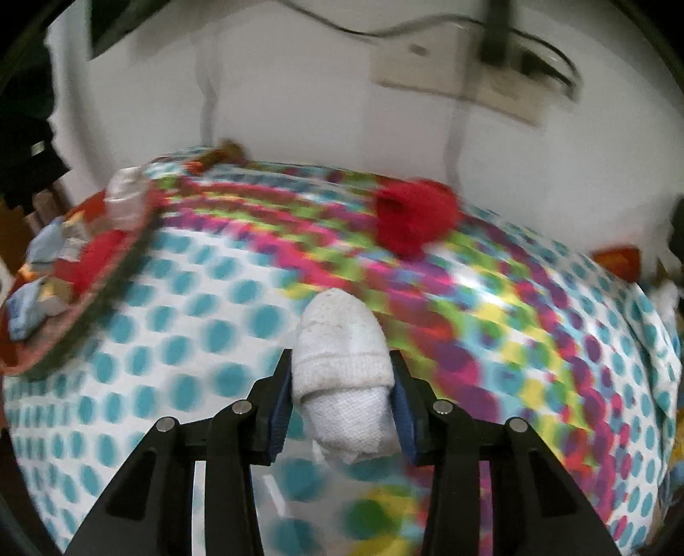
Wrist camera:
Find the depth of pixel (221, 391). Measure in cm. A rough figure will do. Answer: 14 centimeters
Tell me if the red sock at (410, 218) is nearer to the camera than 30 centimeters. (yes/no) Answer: Yes
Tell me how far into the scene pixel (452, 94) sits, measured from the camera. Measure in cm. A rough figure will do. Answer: 19 centimeters
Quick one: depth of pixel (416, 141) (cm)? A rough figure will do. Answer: 25 centimeters
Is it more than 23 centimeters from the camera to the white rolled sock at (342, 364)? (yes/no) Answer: No
